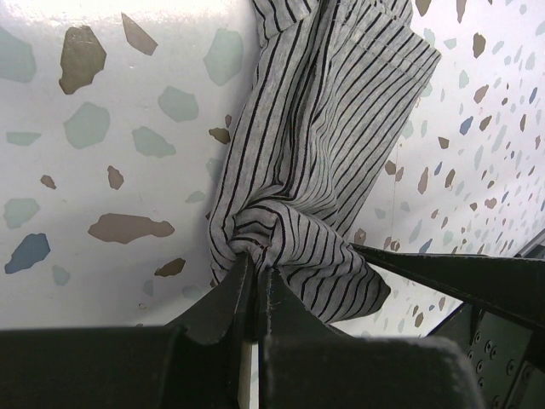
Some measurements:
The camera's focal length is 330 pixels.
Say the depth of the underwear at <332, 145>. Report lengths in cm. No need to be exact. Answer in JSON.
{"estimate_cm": 16}
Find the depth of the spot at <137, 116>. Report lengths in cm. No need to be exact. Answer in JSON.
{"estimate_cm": 12}
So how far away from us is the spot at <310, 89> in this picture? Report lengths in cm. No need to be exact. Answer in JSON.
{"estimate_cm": 14}
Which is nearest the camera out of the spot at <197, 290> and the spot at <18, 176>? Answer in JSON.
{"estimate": "spot at <18, 176>"}
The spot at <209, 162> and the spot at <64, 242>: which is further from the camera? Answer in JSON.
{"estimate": "spot at <209, 162>"}
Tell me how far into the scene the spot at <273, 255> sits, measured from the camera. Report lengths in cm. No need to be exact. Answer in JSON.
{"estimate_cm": 13}
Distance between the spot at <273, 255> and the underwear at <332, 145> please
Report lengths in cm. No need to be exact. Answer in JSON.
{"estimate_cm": 7}
